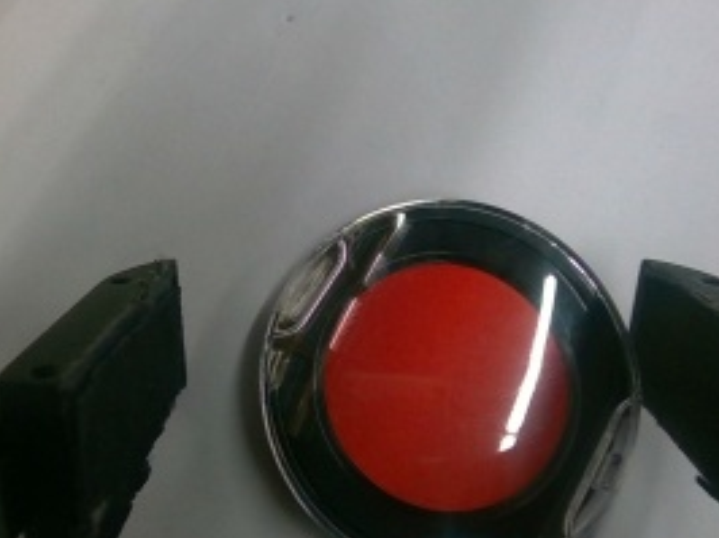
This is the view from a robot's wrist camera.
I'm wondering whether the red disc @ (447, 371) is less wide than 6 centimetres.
Yes
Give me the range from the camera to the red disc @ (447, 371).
Approximately 10.0 centimetres
